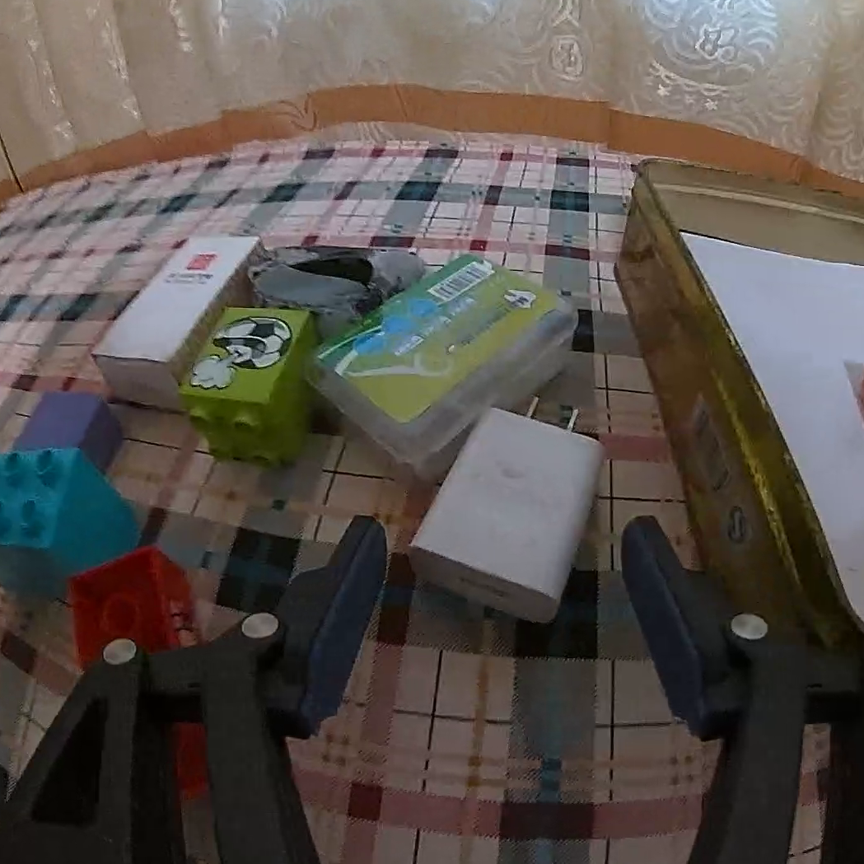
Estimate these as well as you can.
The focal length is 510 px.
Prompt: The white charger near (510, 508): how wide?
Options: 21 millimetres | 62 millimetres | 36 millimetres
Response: 36 millimetres

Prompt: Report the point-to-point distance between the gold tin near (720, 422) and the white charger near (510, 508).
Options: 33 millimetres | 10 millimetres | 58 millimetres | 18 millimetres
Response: 58 millimetres

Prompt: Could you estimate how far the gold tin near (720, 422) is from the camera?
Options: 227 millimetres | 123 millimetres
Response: 123 millimetres

